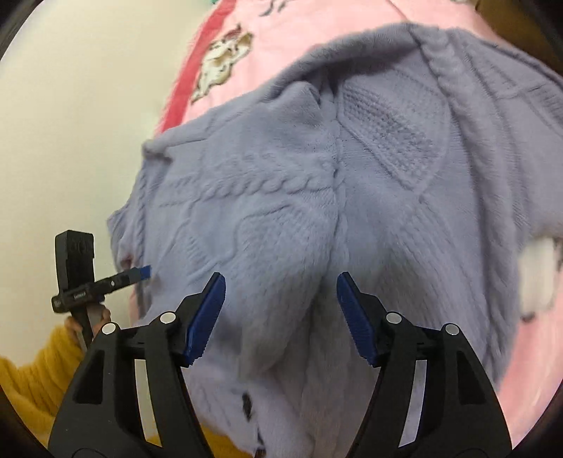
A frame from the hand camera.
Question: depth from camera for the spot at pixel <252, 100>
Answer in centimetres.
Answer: It's roughly 20.0 centimetres from the lens.

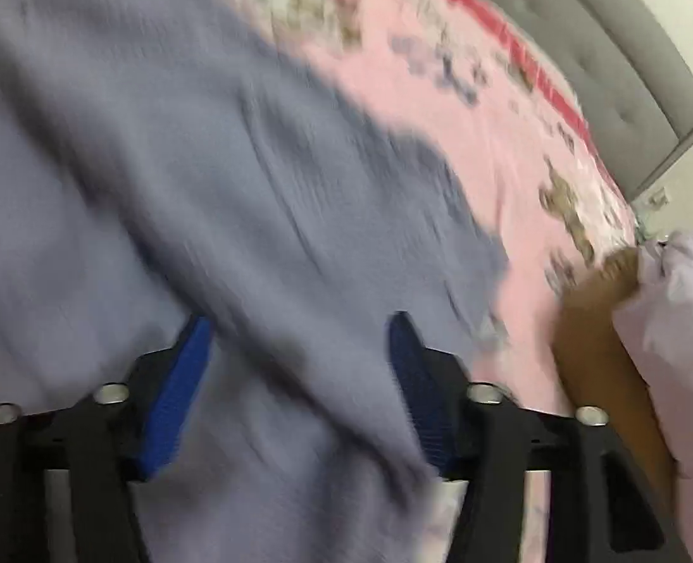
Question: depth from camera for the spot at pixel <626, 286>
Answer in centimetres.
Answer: It's roughly 38.8 centimetres from the lens.

